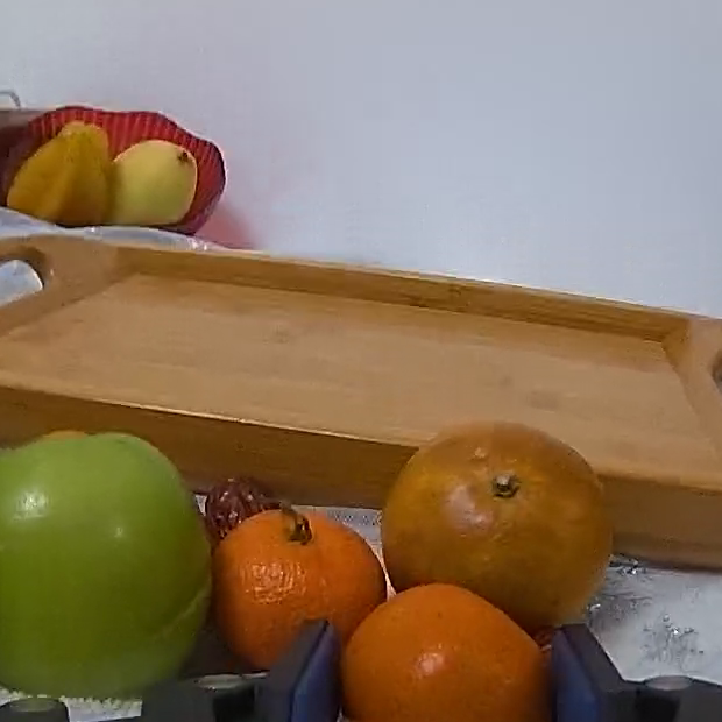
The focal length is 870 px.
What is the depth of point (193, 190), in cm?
66.2
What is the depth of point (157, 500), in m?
0.160
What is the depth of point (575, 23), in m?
0.730
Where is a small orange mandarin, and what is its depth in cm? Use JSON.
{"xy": [446, 682], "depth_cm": 12.8}
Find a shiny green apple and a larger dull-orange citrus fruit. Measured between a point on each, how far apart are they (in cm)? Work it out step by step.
Shiny green apple: pixel (73, 566), depth ≈ 14.5 cm
Larger dull-orange citrus fruit: pixel (498, 514), depth ≈ 18.2 cm
Difference across the image ≈ 7.8 cm
Depth difference = 18.2 − 14.5 = 3.7 cm
Straight-line distance = √(difference across the image² + depth difference²) = √(7.8² + 3.7²) = 8.6 cm
